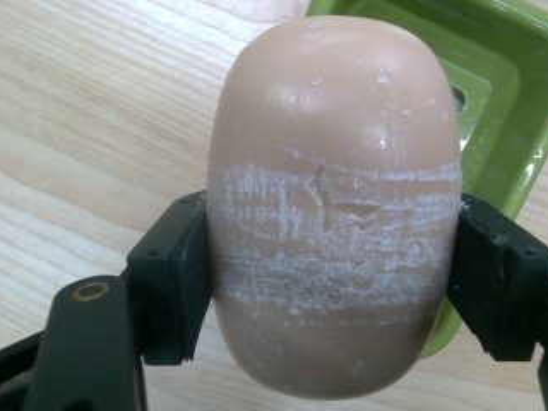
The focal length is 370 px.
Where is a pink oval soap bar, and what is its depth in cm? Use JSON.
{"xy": [333, 184], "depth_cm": 7.2}
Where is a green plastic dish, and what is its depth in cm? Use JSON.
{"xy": [506, 47], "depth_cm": 13.6}
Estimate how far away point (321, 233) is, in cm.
7.4
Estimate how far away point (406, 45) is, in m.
0.075
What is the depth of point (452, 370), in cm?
17.4
